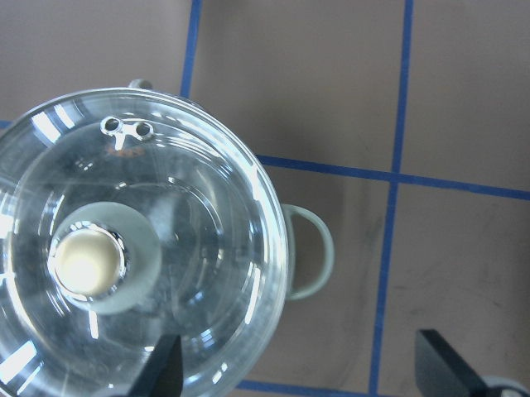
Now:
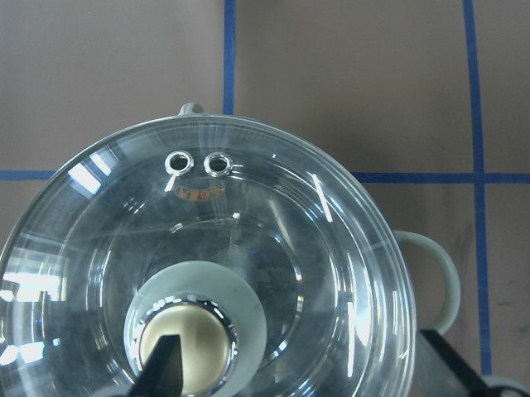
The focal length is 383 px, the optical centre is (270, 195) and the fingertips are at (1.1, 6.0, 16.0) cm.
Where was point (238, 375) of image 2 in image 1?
[131, 293]
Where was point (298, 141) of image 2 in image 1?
[211, 118]
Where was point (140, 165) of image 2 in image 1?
[88, 123]
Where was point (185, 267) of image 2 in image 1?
[104, 205]
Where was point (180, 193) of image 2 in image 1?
[110, 149]
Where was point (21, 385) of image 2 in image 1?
out of view
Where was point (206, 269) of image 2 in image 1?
[120, 209]
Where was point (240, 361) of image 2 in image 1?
[134, 283]
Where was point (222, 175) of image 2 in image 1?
[145, 139]
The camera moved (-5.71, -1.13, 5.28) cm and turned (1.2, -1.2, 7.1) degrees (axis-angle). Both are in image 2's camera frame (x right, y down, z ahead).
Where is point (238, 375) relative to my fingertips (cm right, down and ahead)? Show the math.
Match in image 1: (131, 293)
Lens distortion: small
Without the rotation = (131, 293) rotated by (-1.2, 1.2, -7.1) degrees = (153, 317)
Shift in x = 153 − 238 = -85 px
Pixels from centre = 153 − 270 = -117 px
Depth = (focal length × move right − pixels from centre × move ahead) / shift = (383 × (-5.71) − (-117) × 5.28) / (-85) = (-2186.93 − (-617.76)) / (-85) = -1569.17 / (-85) = 18.5 cm
Right of the camera = (x − centre x) × depth / focal length = (238 − 270) × 18.5 / 383 = -1.5 cm
Down from the camera = (y − centre y) × depth / focal length = (375 − 195) × 18.5 / 383 = 8.7 cm
Offset = (right, down, depth) − fingertips = (-1.5, 8.7, 18.5) − (1.1, 6.0, 16.0) = (-2.6, 2.7, 2.5) cm
Would closing now pinch that exact spot? no
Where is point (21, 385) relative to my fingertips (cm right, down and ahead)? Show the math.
Match in image 1: out of view, so can't triangulate
Estimated depth ≈ 21.2 cm
Right of the camera = (x − centre x) × depth / focal length = (21 − 270) × 21.2 / 383 = -13.8 cm
Down from the camera = (y − centre y) × depth / focal length = (385 − 195) × 21.2 / 383 = 10.5 cm
Offset = (right, down, depth) − fingertips = (-13.8, 10.5, 21.2) − (1.1, 6.0, 16.0) = (-14.9, 4.5, 5.2) cm
Would closing now pinch that exact spot? no
